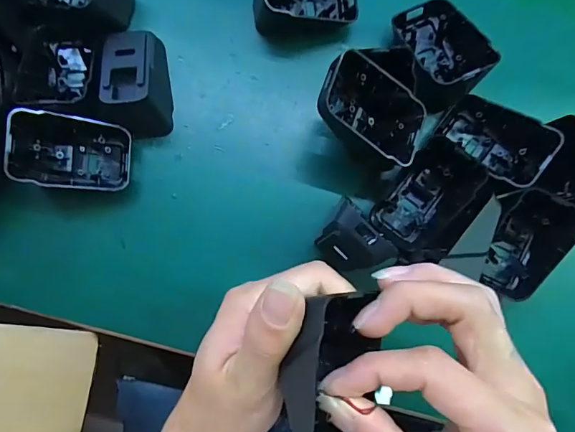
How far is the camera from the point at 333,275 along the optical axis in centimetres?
21.1

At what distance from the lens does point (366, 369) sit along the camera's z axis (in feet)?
0.57

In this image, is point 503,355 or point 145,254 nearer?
point 503,355

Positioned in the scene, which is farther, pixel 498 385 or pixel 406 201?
pixel 406 201

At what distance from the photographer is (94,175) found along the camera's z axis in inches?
11.36

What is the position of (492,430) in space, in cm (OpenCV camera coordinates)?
(7.5, 7.9, 15.7)

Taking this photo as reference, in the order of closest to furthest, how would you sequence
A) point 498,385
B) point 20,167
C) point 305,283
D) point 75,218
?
point 498,385, point 305,283, point 20,167, point 75,218

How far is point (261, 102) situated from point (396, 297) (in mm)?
180

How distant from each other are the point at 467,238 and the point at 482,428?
0.412ft

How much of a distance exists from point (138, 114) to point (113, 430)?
0.22 m

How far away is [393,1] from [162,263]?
261 mm

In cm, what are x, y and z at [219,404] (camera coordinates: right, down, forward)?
(-3.2, 8.6, 19.2)

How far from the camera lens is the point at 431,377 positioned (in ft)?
0.55

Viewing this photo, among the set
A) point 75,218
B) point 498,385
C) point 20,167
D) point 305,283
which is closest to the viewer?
point 498,385

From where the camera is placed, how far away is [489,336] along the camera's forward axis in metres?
0.17

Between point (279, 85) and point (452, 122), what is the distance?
123 millimetres

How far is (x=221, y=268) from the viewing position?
30.4cm

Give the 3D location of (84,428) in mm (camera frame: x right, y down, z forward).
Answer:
(-139, 144, 282)

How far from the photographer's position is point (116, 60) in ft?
0.91

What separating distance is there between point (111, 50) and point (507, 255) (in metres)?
0.30

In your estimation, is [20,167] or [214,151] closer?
[20,167]

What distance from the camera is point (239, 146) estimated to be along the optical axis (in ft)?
1.00

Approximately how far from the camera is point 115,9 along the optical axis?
0.957ft
